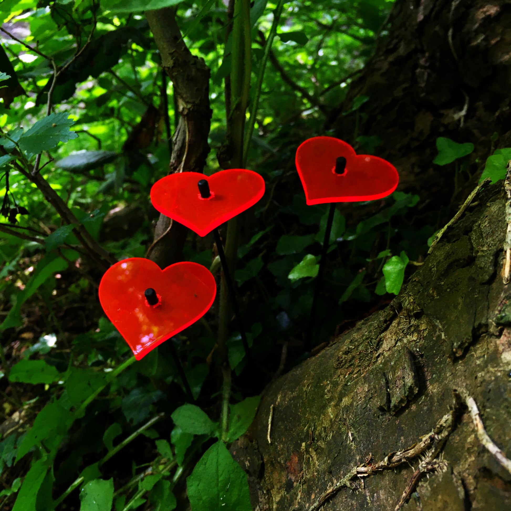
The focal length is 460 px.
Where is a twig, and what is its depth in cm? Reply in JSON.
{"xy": [458, 213], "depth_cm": 29.2}
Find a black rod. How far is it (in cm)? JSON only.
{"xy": [320, 274], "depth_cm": 37.4}
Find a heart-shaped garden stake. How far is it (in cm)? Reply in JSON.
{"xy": [339, 185], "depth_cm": 30.3}
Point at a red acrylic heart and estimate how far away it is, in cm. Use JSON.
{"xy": [170, 292], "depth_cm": 32.6}
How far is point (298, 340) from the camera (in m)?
0.483
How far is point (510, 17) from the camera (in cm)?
48.2
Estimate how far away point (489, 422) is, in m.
0.210
